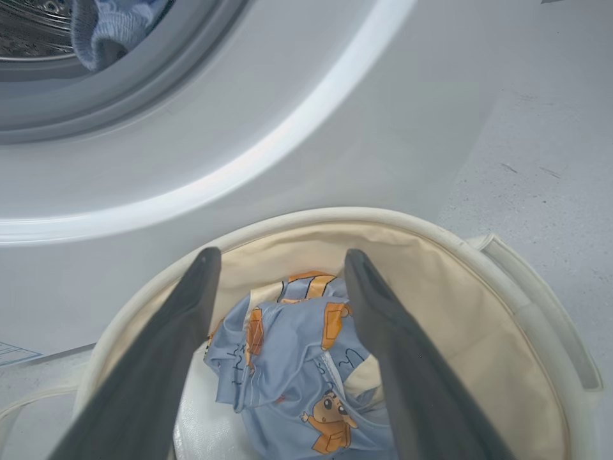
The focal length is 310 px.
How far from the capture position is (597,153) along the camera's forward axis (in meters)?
0.625

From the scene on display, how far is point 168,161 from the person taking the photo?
0.796 feet

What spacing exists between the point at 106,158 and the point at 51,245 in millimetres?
97

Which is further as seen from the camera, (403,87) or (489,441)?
(403,87)

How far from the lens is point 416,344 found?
7.0 cm

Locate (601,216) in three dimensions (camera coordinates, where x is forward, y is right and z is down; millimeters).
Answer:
(540, 513, -23)

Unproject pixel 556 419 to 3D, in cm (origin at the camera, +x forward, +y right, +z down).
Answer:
(18.4, 15.5, 11.7)

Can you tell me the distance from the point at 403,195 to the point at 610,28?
1069mm

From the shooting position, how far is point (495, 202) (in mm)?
571

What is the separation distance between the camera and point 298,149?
24.4 cm

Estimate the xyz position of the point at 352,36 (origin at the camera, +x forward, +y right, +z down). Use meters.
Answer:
(0.202, 0.029, -0.123)

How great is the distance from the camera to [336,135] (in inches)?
9.62

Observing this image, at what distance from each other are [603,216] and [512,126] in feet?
0.838

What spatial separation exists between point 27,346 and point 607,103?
1193 mm

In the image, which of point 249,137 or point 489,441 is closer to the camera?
point 489,441

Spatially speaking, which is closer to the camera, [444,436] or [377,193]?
[444,436]

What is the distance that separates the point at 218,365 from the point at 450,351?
21.9 cm

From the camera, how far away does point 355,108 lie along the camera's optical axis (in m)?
0.229

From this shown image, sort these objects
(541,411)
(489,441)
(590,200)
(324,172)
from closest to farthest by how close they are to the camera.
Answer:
(489,441)
(541,411)
(324,172)
(590,200)

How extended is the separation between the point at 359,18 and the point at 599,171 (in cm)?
66.4

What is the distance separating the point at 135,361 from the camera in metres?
0.067

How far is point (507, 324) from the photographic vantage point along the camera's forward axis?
8.83 inches

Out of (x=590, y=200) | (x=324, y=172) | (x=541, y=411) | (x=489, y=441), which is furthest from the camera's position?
(x=590, y=200)
